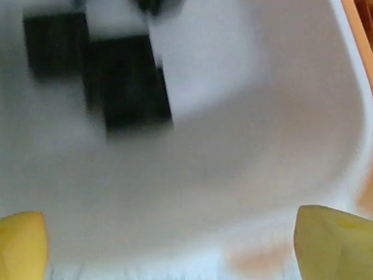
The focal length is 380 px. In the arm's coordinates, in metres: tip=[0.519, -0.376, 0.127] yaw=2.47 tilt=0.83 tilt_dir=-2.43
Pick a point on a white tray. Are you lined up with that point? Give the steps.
White tray: at (316, 109)
Where the gripper would land if lowered straight down: (129, 230)
Offset right in the image: about 0.082 m
Offset up in the image: about 0.053 m
Image right, in the arm's axes = (cos(yaw), sin(yaw)) = (cos(2.47), sin(2.47)) = (-0.783, 0.622)
Image up, in the arm's axes = (-sin(yaw), cos(yaw)) = (-0.622, -0.783)
Move = offset right * image right + offset up * image up = 0.082 * (-0.783, 0.622) + 0.053 * (-0.622, -0.783) = (-0.097, 0.010) m
New position = tip + move = (0.519, -0.376) + (-0.097, 0.010) = (0.422, -0.366) m
Length of the move = sqrt((-0.097)^2 + 0.010^2) = 0.098 m
Lined up (within 0.02 m)? 0.098 >= 0.02, so no
